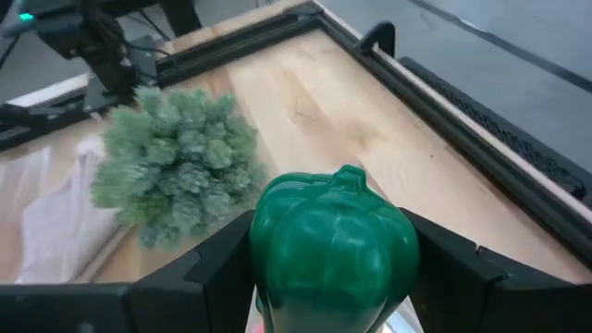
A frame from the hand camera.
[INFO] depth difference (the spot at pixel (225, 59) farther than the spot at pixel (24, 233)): 183mm
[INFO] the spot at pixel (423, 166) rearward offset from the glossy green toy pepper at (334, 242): 251mm
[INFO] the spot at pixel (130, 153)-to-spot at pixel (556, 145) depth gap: 1046mm
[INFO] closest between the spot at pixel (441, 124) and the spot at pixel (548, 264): the spot at pixel (548, 264)
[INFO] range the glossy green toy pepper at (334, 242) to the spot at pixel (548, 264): 265mm
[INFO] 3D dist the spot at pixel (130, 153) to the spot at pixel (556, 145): 1618mm
